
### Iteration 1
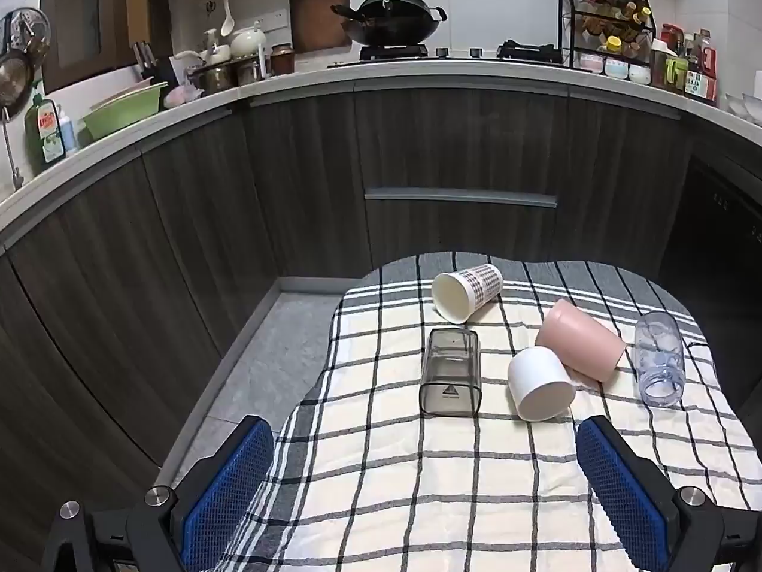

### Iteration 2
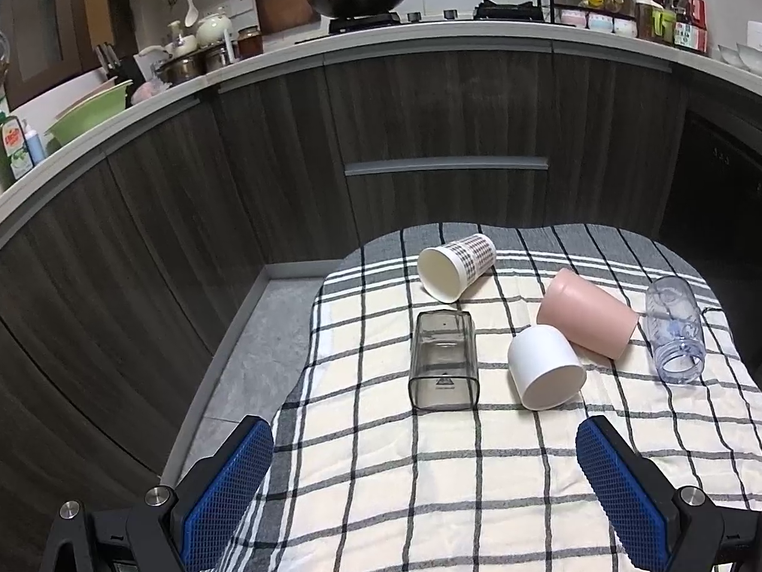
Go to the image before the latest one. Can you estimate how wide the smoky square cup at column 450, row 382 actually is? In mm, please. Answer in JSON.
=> {"answer_mm": 74}
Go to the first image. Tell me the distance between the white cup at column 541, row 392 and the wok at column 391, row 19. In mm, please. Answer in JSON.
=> {"answer_mm": 1126}
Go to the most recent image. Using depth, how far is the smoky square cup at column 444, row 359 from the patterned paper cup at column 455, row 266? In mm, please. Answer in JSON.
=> {"answer_mm": 112}
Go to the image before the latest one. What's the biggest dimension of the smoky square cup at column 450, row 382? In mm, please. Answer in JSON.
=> {"answer_mm": 110}
